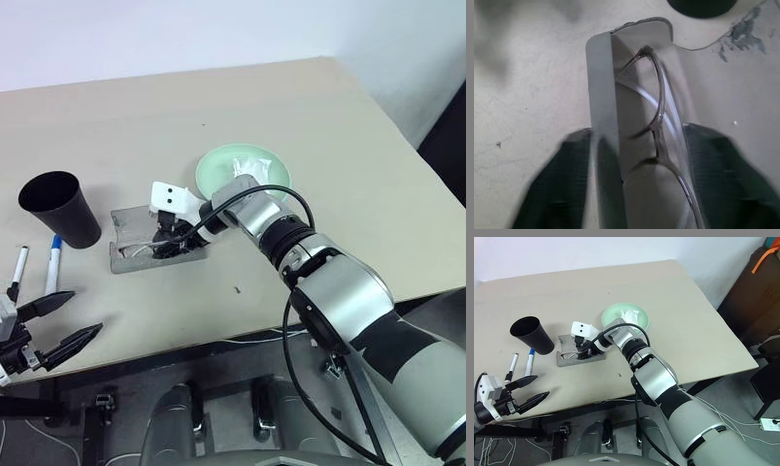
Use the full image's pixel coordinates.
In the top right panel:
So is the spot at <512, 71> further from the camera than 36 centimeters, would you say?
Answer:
nope
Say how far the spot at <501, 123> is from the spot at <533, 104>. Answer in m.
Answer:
0.025 meters
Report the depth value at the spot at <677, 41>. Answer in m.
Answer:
0.171 meters
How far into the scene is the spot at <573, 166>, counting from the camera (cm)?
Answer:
7.4 centimeters
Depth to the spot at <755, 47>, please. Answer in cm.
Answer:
16.0 centimeters
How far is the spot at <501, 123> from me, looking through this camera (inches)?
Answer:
5.9 inches
